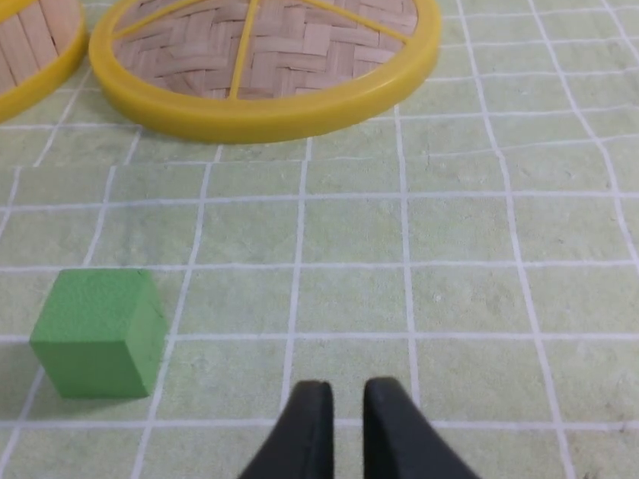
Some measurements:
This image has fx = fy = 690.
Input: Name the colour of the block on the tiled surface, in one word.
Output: Green
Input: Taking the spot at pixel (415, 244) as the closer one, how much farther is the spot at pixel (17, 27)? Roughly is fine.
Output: 9 cm
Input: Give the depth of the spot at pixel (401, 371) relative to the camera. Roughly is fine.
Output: 25 cm
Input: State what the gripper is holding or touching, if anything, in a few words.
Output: Nothing, it's empty
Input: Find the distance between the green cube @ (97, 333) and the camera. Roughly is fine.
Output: 23 cm
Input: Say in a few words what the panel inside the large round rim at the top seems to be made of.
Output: Woven strips, like bamboo or cane
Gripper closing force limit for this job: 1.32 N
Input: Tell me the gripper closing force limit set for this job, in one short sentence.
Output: The gripper closing force limit is 1.32 N.
